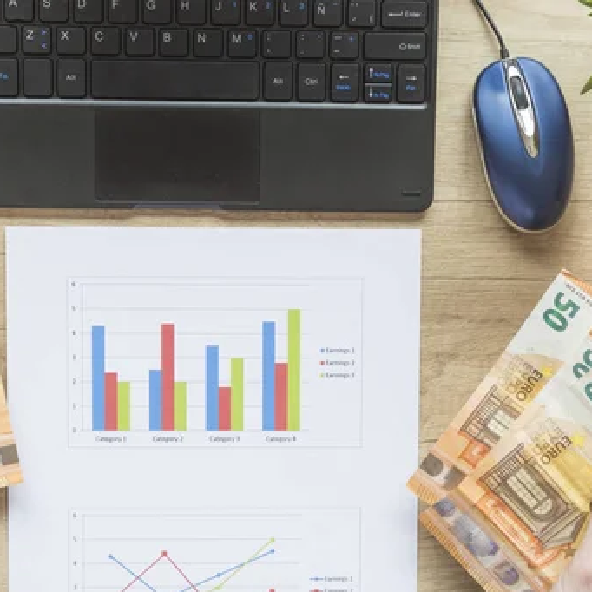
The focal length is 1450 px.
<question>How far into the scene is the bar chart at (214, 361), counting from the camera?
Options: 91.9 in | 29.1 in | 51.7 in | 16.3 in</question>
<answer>29.1 in</answer>
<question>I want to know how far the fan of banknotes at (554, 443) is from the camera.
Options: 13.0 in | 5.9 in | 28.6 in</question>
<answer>28.6 in</answer>
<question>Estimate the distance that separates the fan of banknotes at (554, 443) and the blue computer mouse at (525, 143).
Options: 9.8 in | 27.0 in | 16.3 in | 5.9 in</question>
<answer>5.9 in</answer>
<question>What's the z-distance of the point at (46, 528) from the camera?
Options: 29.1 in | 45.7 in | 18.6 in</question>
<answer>29.1 in</answer>
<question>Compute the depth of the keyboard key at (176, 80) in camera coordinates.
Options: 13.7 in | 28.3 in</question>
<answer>28.3 in</answer>
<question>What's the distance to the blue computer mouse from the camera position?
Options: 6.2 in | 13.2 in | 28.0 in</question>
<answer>28.0 in</answer>
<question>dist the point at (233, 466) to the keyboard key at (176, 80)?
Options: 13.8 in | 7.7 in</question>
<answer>7.7 in</answer>
